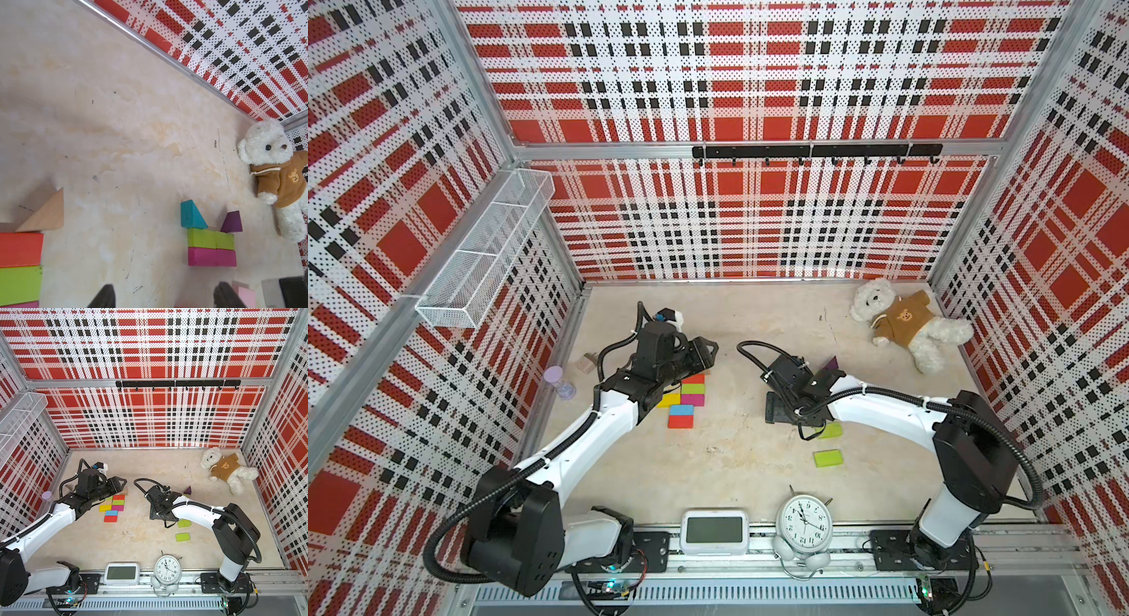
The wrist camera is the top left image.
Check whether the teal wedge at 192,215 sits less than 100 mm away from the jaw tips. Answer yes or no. no
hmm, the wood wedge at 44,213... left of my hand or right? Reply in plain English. To center on the wood wedge at 44,213, the arm must translate left.
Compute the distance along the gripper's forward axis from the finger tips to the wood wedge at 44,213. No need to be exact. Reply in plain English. Depth-wise, along the approach, the wood wedge at 44,213 lies in front of the fingers by 107 mm.
